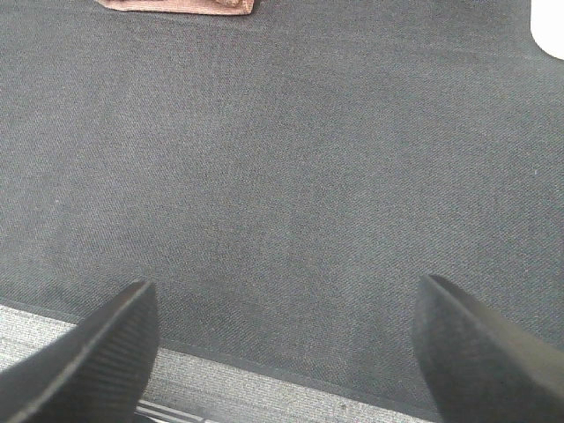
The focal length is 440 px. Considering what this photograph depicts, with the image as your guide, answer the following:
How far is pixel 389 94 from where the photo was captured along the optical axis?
0.382 meters

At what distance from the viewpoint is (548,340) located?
0.302 m

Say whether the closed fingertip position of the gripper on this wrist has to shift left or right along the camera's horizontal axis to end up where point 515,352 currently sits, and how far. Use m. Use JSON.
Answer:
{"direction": "right", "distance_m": 0.041}

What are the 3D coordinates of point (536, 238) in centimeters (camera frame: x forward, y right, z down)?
(32.7, 18.7, 3.1)

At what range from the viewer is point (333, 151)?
14.50 inches

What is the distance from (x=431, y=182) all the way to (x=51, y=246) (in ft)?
1.016

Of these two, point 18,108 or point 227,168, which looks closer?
point 227,168

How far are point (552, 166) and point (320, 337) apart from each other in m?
0.222

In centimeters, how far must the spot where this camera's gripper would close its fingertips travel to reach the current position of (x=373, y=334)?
21.4

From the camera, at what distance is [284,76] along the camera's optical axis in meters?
0.399

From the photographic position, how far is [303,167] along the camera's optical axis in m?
0.365

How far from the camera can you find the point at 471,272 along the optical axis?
1.057 feet

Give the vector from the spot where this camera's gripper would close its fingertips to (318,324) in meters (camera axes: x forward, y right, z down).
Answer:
(0.199, 0.026, 0.062)

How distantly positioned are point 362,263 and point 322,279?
0.106 ft

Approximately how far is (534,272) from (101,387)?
1.040 ft

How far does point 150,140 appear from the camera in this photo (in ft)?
1.274

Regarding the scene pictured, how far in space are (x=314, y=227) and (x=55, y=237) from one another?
0.212 meters

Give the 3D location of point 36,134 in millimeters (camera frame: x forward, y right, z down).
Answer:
(402, -222, -56)

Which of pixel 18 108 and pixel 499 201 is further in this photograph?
pixel 18 108

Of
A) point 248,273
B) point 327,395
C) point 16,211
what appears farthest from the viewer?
point 16,211

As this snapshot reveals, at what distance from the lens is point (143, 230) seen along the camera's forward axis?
35.9 cm

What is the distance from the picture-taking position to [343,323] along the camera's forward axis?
31.8cm

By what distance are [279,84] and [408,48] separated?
4.70 inches

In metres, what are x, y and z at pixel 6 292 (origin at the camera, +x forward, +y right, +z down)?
(0.351, -0.217, 0.076)

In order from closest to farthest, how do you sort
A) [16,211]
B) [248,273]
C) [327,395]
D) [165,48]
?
[327,395] → [248,273] → [16,211] → [165,48]

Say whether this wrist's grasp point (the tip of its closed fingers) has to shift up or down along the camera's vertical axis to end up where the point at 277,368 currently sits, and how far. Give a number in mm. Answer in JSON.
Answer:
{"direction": "down", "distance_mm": 90}
